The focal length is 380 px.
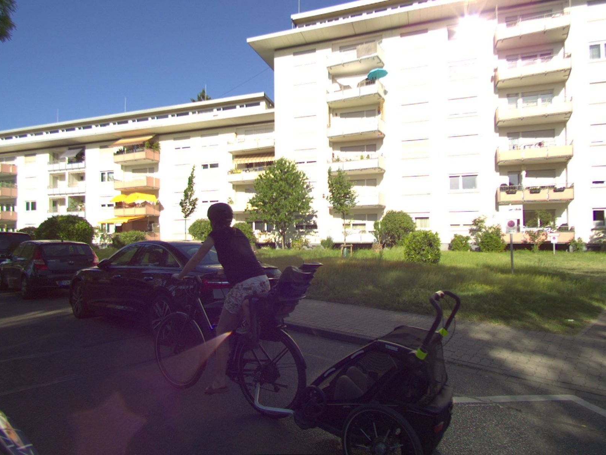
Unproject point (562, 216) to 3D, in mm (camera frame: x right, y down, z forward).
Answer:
(17918, -761, 26555)

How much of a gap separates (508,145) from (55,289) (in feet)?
95.7

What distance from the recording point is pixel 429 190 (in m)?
29.1

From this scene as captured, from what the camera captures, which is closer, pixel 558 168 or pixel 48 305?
pixel 48 305

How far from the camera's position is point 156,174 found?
39615 millimetres

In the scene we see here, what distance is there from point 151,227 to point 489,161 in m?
32.3

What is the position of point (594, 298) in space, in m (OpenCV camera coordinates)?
(6.09, 1.44, 8.06)

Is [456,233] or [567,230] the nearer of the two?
[567,230]

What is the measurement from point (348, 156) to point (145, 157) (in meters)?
20.6

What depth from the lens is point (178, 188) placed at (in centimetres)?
3827

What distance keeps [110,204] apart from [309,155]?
23801mm

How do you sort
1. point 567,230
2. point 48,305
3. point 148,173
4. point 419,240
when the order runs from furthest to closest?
point 148,173 > point 567,230 > point 419,240 > point 48,305

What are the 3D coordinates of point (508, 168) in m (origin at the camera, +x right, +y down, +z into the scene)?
(14.68, -4.11, 27.40)

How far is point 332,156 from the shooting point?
104 ft

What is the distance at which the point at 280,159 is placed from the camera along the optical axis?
3294cm

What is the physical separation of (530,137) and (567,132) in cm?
219

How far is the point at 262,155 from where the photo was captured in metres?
34.1

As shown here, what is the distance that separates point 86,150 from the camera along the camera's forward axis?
42.5 metres

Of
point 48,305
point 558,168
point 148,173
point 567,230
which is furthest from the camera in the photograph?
point 148,173

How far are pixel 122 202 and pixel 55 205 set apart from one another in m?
11.8

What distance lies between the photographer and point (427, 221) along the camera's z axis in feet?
95.7

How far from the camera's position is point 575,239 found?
968 inches

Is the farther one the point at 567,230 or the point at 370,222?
the point at 370,222
